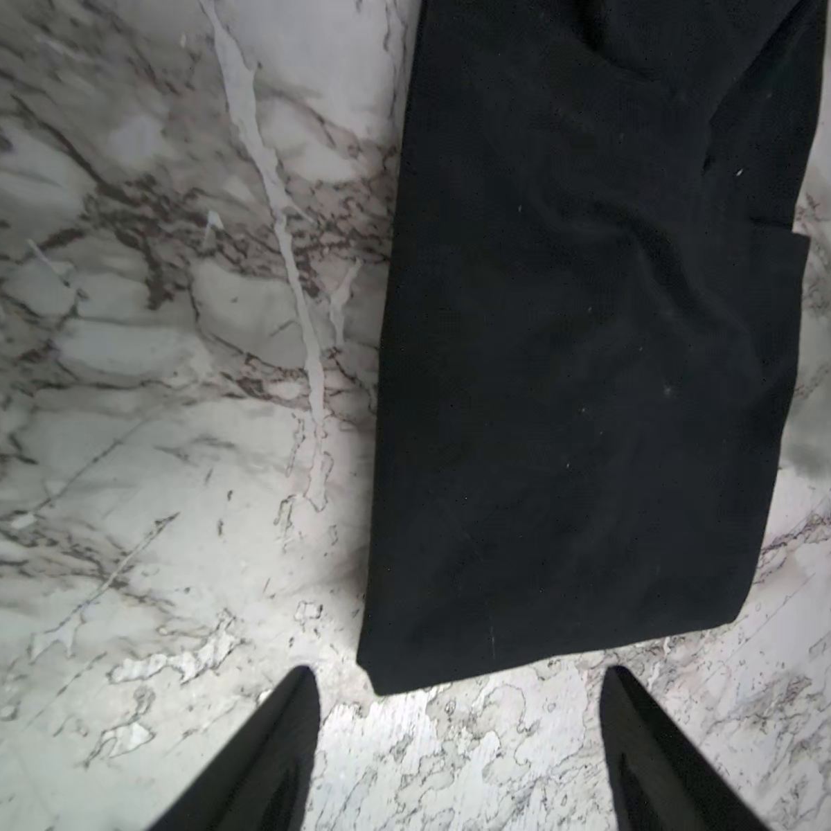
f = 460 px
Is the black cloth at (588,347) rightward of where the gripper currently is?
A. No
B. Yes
B
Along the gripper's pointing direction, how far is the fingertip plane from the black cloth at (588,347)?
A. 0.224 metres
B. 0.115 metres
B
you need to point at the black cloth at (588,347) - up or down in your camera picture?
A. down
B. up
B
